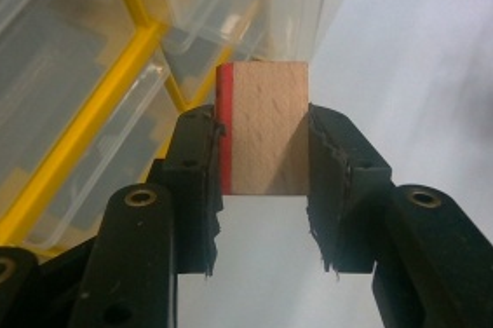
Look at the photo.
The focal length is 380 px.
Q1. Edge to edge, how wide is the wooden block at (262, 86) (m)?
A1. Measured across, the wooden block at (262, 86) comes to 0.020 meters.

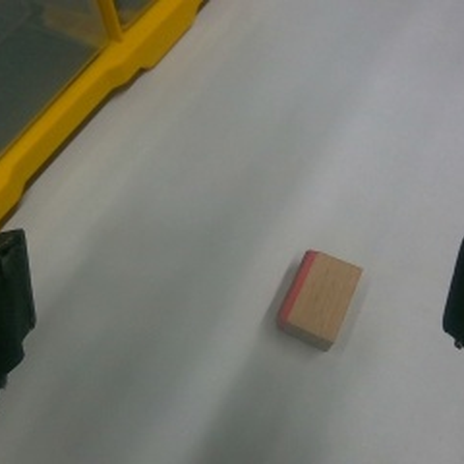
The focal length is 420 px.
Q2. Edge to edge, how wide is the small wooden block at (323, 289) (m)?
A2. Measured across, the small wooden block at (323, 289) comes to 0.023 meters.

